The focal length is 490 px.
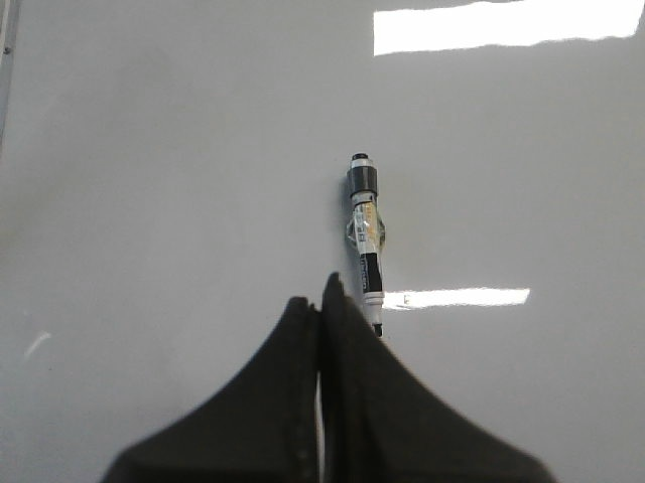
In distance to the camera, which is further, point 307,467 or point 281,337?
point 281,337

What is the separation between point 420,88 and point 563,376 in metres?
0.250

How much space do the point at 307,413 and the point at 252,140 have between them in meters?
0.356

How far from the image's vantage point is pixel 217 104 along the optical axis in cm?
42.2

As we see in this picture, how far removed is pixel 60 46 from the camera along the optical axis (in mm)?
442

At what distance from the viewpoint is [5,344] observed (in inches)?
14.75

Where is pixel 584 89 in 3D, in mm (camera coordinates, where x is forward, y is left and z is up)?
(413, -216, 108)

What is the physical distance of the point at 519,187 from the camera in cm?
39.3

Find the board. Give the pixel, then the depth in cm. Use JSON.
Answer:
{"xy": [151, 200], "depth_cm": 40.1}

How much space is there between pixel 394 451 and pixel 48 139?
0.440 m

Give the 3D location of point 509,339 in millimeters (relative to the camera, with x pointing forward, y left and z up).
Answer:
(366, -137, -89)

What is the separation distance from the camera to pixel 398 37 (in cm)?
43.2

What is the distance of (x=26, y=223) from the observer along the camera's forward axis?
39.9cm

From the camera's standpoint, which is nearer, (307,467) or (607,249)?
(307,467)

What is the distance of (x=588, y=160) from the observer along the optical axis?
0.397 metres

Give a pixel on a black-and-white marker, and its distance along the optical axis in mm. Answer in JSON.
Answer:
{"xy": [364, 236], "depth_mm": 367}

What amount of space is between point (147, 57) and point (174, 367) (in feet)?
0.867

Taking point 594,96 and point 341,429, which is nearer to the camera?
point 341,429

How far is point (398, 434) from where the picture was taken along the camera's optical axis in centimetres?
6.5
